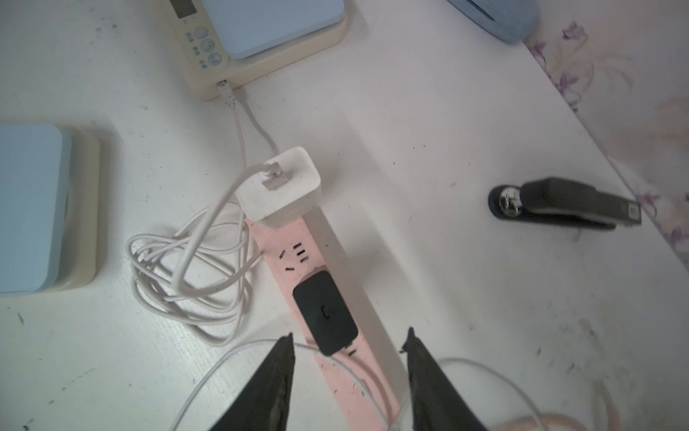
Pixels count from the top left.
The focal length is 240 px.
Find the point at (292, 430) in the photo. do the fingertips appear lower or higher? higher
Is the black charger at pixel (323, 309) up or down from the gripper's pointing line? down
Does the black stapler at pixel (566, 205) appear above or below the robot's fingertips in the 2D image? above
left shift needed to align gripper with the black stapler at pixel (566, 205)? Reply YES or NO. NO
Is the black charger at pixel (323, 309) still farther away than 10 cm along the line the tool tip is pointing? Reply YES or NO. NO
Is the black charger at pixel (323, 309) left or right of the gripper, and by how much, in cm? left 1.6 cm
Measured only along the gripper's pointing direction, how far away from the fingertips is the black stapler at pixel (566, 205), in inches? ~5.3 in
